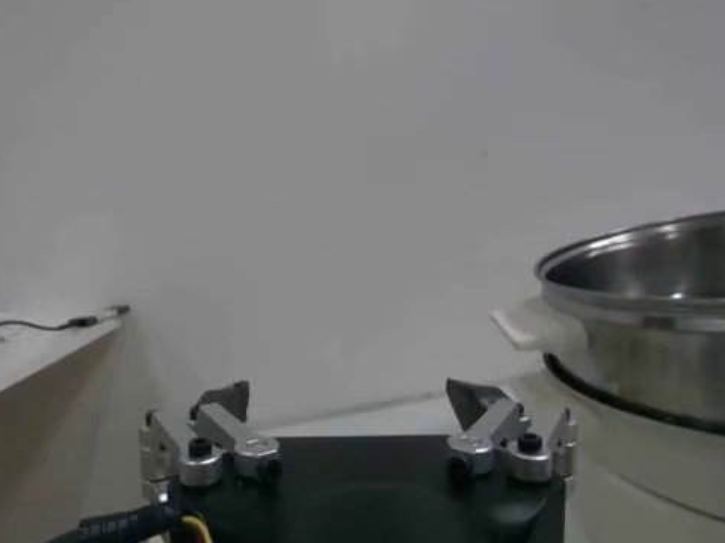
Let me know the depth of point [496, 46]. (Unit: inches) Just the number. 25.7
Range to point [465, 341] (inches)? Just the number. 28.3
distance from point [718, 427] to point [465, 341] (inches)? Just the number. 17.7
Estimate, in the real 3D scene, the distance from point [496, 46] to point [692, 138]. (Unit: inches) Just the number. 11.1
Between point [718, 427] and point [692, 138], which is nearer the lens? point [718, 427]
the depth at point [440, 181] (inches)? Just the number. 26.8
